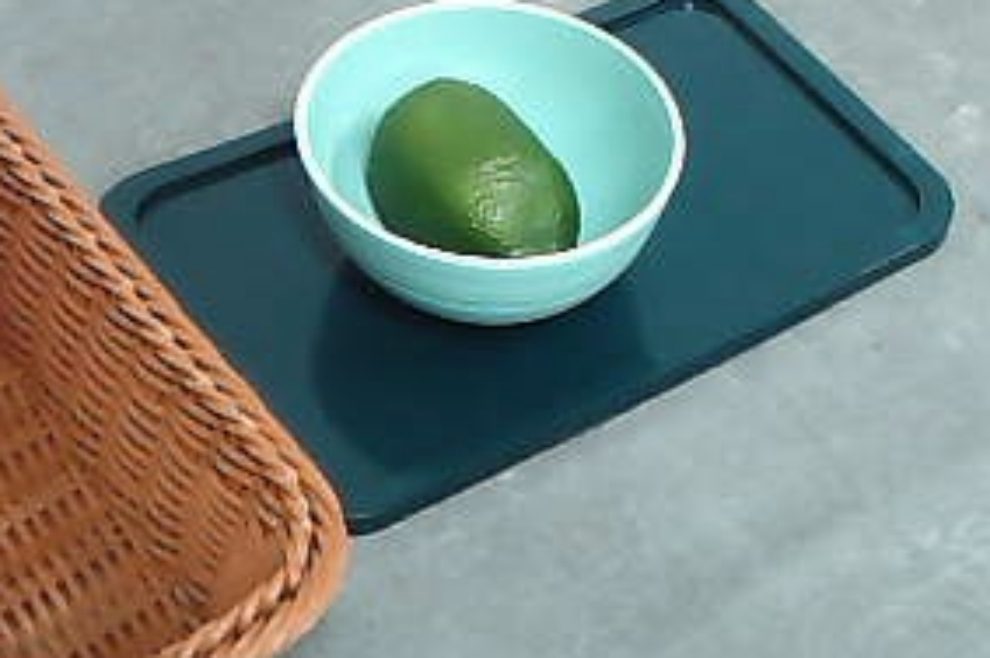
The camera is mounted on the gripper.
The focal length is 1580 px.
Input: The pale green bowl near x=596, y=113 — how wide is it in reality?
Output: 121 mm
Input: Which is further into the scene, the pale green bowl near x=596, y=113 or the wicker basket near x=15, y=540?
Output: The pale green bowl
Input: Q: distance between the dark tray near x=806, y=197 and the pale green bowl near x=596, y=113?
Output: 88 mm
